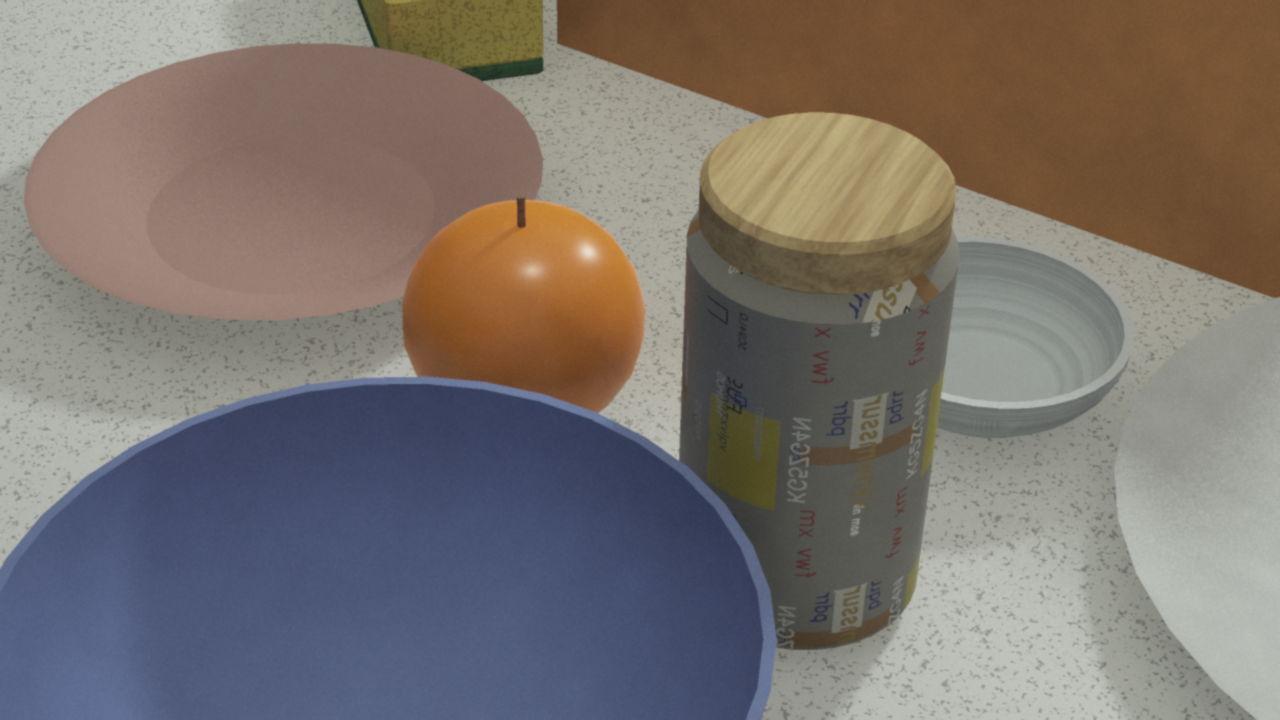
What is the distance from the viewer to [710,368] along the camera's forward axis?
515 mm

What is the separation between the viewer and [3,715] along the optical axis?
0.472 m

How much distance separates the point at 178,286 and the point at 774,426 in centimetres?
24.9

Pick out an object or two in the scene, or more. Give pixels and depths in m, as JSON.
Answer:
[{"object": "jar", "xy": [820, 359], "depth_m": 0.496}]

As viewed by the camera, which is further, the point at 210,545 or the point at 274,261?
the point at 274,261

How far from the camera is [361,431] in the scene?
551 mm

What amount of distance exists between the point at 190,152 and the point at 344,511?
238 millimetres

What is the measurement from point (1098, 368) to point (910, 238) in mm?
178

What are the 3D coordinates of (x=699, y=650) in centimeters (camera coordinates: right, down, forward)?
(1.5, 7.1, 51.3)

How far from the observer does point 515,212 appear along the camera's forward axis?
611 mm

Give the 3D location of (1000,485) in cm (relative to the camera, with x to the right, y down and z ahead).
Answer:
(10.6, 3.7, 61.9)

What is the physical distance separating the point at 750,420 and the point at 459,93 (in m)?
0.283

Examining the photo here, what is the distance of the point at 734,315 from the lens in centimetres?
49.9

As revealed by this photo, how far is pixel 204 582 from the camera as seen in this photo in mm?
540

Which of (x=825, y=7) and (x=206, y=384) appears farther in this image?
(x=825, y=7)

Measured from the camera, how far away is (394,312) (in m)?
0.682

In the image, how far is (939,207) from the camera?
19.42 inches

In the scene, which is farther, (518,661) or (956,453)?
(956,453)
